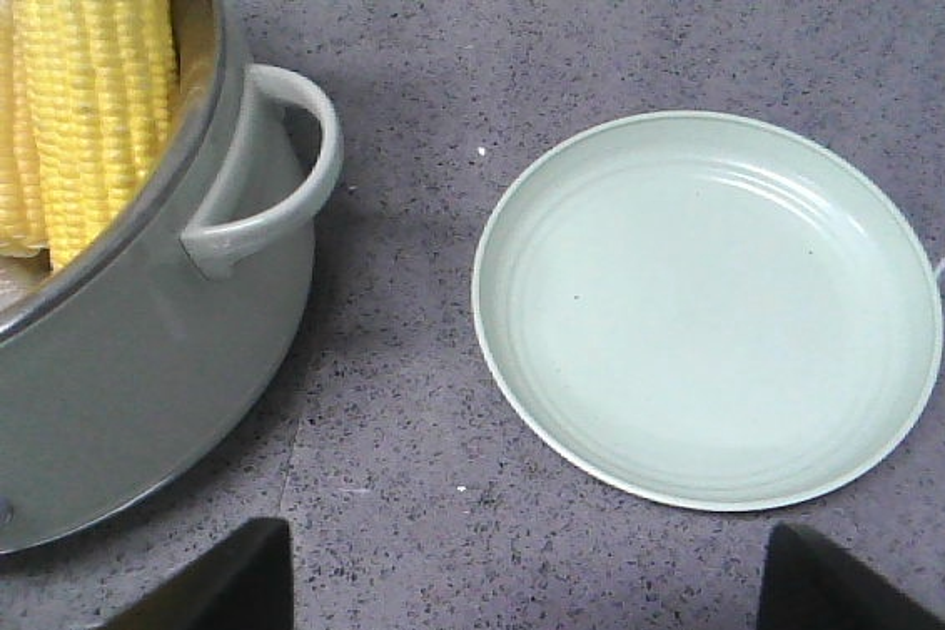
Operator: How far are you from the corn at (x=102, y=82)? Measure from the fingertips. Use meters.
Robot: About 0.230m straight-line.
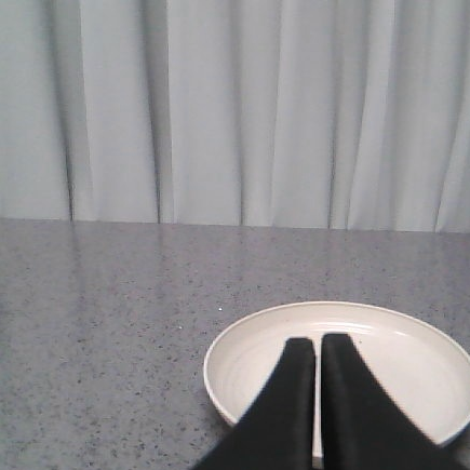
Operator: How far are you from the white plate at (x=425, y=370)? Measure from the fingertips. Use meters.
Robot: About 0.314m straight-line.
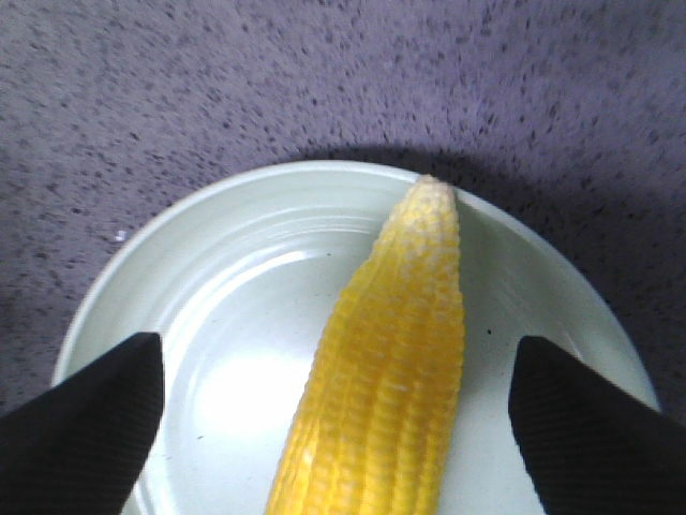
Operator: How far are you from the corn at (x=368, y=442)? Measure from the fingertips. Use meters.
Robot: About 0.027m straight-line.
